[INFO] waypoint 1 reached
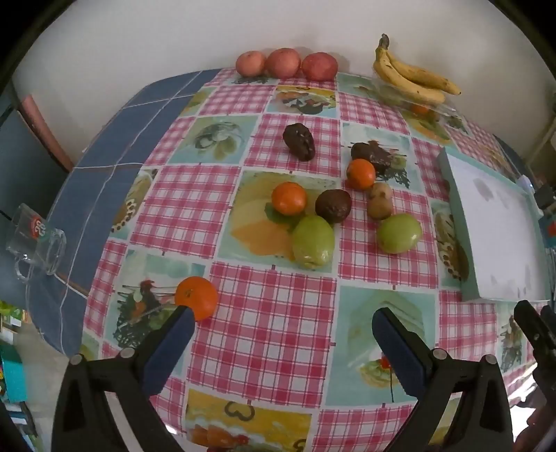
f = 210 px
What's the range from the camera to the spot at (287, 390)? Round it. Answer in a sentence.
The camera is separated from the spot at (287, 390) by 0.15 metres.

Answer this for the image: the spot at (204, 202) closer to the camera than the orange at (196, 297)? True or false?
false

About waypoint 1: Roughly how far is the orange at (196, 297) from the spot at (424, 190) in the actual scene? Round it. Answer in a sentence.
Measured in 3D, the distance from the orange at (196, 297) to the spot at (424, 190) is 0.30 metres.

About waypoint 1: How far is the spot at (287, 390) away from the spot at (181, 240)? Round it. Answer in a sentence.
The 3D distance between the spot at (287, 390) and the spot at (181, 240) comes to 0.18 metres.

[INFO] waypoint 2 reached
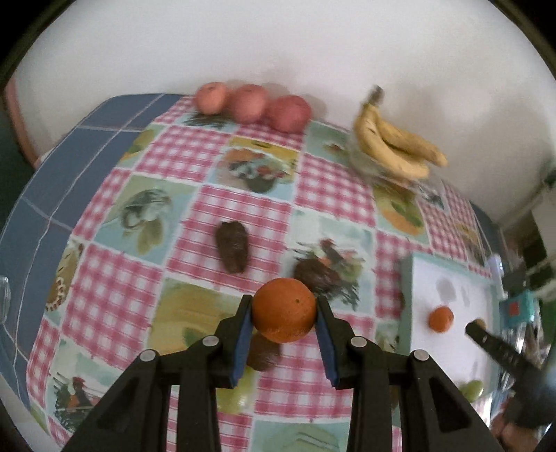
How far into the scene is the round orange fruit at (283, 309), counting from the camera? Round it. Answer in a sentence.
In camera coordinates, the round orange fruit at (283, 309) has a depth of 0.10 metres.

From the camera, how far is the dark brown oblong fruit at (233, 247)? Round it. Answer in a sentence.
The range from the camera to the dark brown oblong fruit at (233, 247) is 0.20 metres.

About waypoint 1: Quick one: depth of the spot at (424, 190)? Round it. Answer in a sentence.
The depth of the spot at (424, 190) is 0.23 metres.

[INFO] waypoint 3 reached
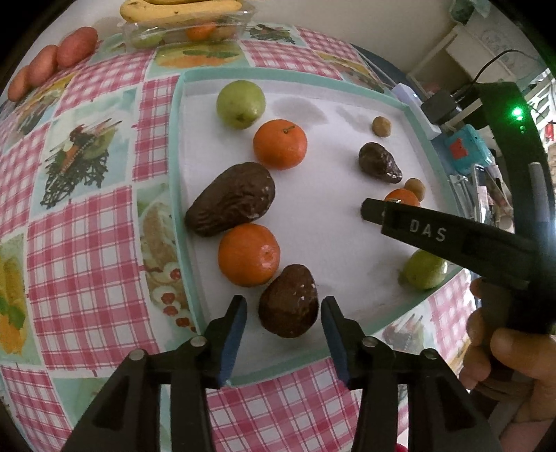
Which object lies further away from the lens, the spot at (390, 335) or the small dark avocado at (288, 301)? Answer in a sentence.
Out of the spot at (390, 335) and the small dark avocado at (288, 301), the one further from the camera is the spot at (390, 335).

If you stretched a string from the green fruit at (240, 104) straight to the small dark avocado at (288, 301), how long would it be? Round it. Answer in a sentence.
The real-world distance between the green fruit at (240, 104) and the small dark avocado at (288, 301) is approximately 0.13 metres.

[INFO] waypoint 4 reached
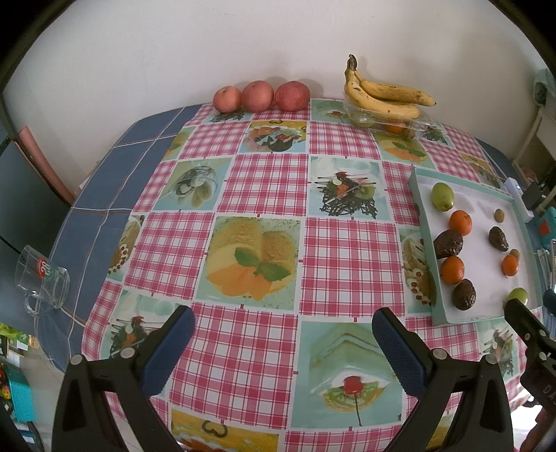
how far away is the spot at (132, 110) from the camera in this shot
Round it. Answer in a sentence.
The spot at (132, 110) sits 0.47 metres from the camera.

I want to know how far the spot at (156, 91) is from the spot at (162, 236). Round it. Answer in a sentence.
The spot at (162, 236) lies at a distance from the spot at (156, 91) of about 0.51 metres.

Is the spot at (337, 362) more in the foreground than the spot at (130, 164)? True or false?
true

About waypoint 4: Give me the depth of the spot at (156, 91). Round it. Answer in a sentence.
The distance from the camera to the spot at (156, 91) comes out to 0.43 metres.

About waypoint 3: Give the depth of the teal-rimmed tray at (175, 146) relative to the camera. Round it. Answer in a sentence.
As far as I can tell, the teal-rimmed tray at (175, 146) is 0.11 metres from the camera.

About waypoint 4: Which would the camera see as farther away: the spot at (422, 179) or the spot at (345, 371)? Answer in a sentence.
Of the pair the spot at (422, 179) and the spot at (345, 371), the one farther out is the spot at (422, 179).

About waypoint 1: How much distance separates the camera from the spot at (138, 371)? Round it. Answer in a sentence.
From the lens, the spot at (138, 371) is about 0.05 metres away.

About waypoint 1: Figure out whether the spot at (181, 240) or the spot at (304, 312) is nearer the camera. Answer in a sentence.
Of the spot at (304, 312) and the spot at (181, 240), the camera is closer to the spot at (304, 312).

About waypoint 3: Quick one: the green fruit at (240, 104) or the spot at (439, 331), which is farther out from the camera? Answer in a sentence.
In terms of distance to the camera, between the spot at (439, 331) and the green fruit at (240, 104) the larger belongs to the spot at (439, 331).

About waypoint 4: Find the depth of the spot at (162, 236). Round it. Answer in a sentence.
Relative to the camera, the spot at (162, 236) sits at a depth of 0.27 metres.

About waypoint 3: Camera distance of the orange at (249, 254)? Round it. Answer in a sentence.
Relative to the camera, the orange at (249, 254) sits at a depth of 0.11 metres.

